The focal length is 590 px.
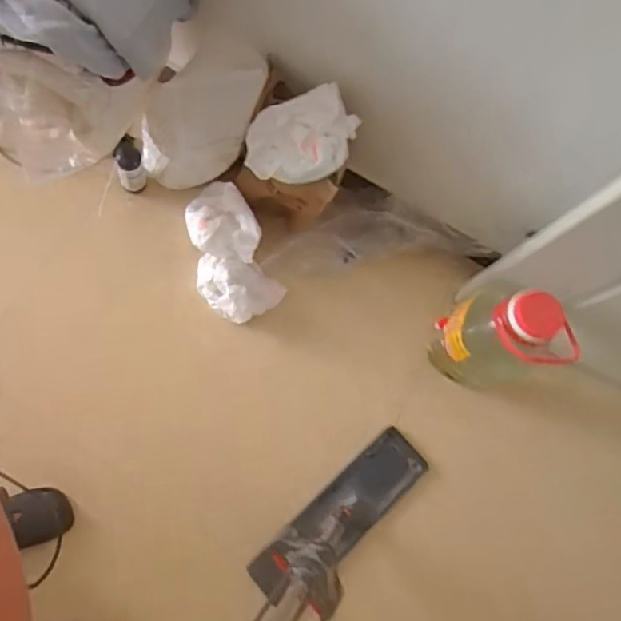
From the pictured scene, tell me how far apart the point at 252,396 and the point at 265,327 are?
155 millimetres

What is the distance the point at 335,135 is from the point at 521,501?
2.784 ft

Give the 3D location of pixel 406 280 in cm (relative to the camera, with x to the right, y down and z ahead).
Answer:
(20.7, -7.4, 137.2)

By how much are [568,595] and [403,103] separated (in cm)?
104.6

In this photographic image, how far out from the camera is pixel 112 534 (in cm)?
114.9

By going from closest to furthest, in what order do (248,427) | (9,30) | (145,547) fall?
(9,30) → (145,547) → (248,427)

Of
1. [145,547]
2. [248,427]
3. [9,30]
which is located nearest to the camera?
[9,30]

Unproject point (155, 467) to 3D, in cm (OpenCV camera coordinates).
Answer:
(-32.1, 31.6, 120.9)

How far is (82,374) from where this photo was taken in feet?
4.291

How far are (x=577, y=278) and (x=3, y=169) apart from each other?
4.437 feet

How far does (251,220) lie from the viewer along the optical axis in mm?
1335

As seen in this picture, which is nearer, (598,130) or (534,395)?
(598,130)

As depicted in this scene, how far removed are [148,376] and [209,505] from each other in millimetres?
303

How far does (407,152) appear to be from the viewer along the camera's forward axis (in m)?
1.345

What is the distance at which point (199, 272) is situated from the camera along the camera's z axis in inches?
50.66

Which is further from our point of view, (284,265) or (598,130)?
(284,265)

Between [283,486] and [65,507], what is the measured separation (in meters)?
0.428

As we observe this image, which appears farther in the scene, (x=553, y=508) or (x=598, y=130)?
(x=553, y=508)

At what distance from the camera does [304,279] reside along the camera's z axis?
1363 millimetres

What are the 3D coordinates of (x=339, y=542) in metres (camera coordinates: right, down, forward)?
(0.045, 0.433, 1.189)

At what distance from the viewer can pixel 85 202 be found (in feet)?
4.683

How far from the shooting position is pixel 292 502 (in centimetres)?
121.2

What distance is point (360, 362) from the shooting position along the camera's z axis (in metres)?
1.340
